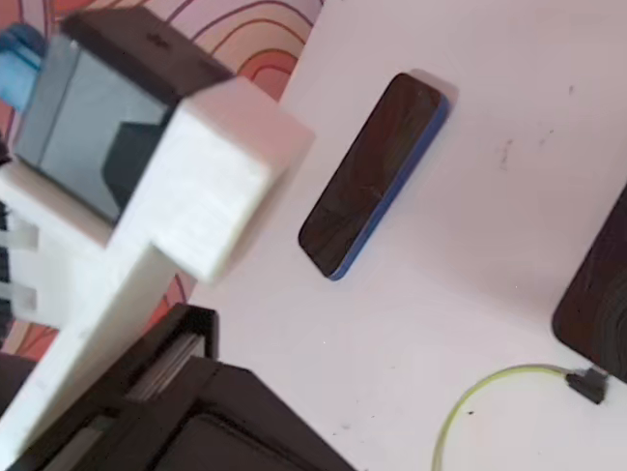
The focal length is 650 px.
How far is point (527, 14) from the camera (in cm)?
44.0
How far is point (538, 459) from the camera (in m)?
0.318
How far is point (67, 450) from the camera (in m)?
0.145
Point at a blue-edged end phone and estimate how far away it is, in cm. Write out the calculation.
Location: (411, 108)
Endpoints: (315, 264), (427, 84)
Size in the image = √((427 − 315)² + (264 − 84)²) = 212 px
True size ≈ 14.9 cm
Depth = focal length × true size / size in the image = 650 × 14.9 / 212 = 45.7 cm
